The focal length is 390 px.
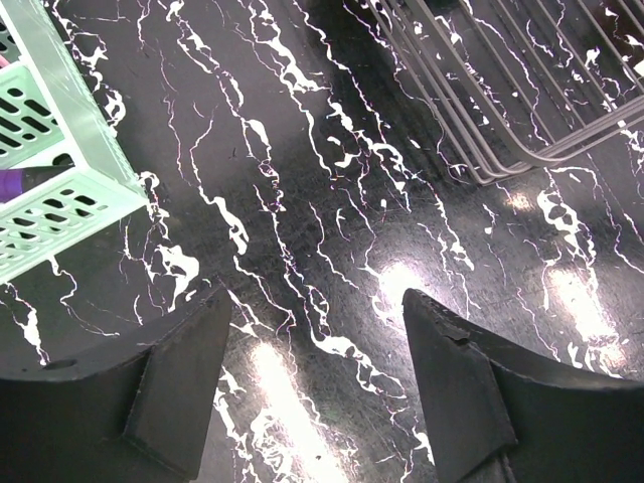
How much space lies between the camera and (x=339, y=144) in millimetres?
334

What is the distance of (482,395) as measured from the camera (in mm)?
81

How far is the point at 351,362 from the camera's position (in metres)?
0.310

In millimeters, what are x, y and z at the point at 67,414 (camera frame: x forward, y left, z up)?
(54, 35, -23)

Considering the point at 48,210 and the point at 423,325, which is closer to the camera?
the point at 423,325

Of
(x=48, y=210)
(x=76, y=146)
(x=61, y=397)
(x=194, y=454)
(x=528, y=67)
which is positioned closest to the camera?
(x=61, y=397)

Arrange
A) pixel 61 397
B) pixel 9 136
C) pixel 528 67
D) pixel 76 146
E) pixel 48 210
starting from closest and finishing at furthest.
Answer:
1. pixel 61 397
2. pixel 76 146
3. pixel 48 210
4. pixel 9 136
5. pixel 528 67

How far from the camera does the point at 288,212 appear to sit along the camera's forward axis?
1.066 ft

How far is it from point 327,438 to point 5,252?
272mm

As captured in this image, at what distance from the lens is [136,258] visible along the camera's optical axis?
31.7 cm

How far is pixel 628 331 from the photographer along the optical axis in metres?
0.318

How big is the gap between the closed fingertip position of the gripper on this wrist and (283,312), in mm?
171

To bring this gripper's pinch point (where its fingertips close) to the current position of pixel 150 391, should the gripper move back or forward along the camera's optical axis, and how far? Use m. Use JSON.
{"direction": "back", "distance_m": 0.070}

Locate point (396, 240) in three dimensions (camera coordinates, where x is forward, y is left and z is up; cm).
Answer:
(32.4, -6.1, 0.3)

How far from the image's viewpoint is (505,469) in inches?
2.89

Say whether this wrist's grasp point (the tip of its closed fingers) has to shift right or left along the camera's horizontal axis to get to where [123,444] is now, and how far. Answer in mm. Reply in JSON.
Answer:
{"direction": "left", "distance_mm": 34}

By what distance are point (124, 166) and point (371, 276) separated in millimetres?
216

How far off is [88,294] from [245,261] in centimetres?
12.8

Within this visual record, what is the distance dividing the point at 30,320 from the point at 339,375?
0.249 m

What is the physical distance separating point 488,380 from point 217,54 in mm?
352

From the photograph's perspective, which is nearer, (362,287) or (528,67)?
(362,287)

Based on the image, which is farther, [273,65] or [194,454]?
[273,65]

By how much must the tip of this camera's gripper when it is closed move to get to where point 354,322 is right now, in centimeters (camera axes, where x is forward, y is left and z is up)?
(16.5, -2.7, -4.3)

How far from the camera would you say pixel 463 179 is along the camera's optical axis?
33.2 centimetres

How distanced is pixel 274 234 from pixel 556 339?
0.245m

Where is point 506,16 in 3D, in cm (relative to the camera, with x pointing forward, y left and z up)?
(35.4, -16.7, 20.9)

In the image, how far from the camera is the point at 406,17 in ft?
1.149
